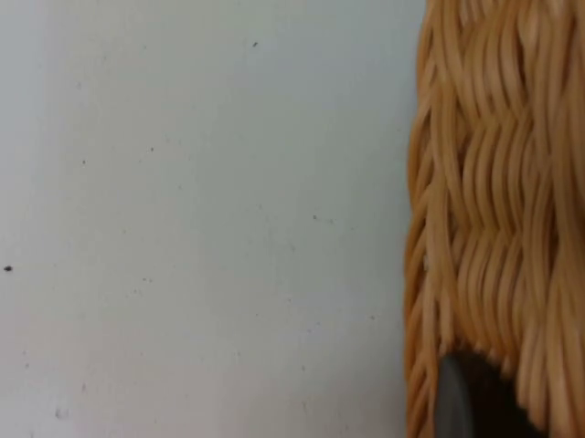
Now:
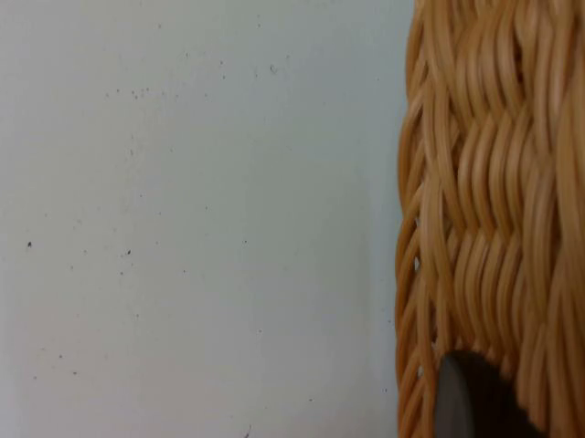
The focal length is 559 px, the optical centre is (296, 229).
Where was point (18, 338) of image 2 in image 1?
out of view
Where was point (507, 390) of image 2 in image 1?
on the gripper
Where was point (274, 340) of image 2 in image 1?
out of view
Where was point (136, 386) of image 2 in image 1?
out of view
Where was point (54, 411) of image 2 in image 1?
out of view
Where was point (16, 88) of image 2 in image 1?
out of view
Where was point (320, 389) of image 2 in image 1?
out of view
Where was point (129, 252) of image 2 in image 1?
out of view
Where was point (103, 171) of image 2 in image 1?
out of view
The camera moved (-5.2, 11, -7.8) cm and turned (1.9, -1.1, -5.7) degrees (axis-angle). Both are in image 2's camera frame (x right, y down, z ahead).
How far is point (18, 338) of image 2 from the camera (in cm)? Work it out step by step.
Same point in image 1: out of view, so can't triangulate
Depth: about 17.9 cm
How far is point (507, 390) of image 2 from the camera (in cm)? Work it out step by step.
Same point in image 1: it moves with the camera, so can't triangulate
Depth: about 9.5 cm
